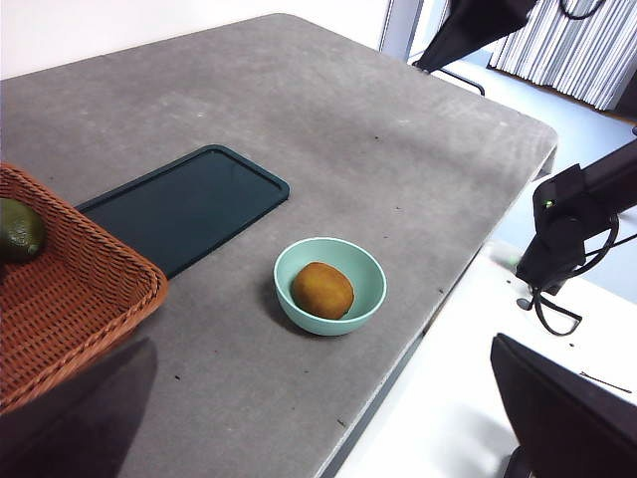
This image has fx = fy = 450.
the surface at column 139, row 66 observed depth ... 862 millimetres
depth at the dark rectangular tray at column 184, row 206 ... 594 millimetres
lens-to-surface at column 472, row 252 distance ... 627 millimetres
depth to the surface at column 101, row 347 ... 372 millimetres
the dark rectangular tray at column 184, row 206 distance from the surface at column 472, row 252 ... 394 millimetres
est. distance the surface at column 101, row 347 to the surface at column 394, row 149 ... 576 millimetres
